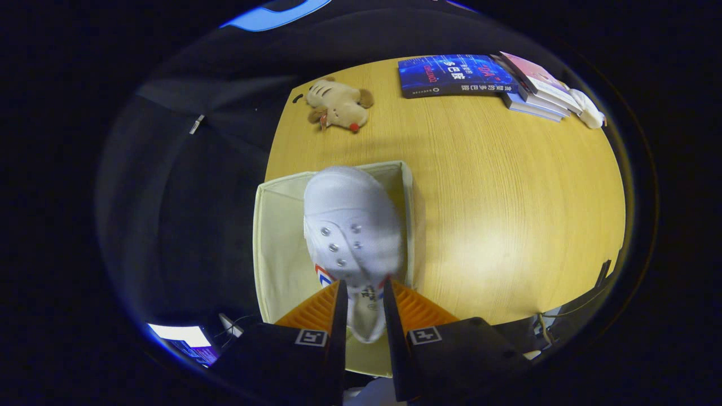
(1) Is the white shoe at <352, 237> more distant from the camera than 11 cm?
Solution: Yes
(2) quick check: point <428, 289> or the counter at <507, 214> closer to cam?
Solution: The counter at <507, 214>
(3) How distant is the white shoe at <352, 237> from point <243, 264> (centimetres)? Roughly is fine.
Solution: ~90 cm
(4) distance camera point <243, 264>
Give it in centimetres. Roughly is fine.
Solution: ~74 cm
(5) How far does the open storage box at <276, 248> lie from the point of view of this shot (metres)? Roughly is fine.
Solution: ~0.24 m
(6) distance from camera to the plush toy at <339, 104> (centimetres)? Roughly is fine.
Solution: ~34 cm
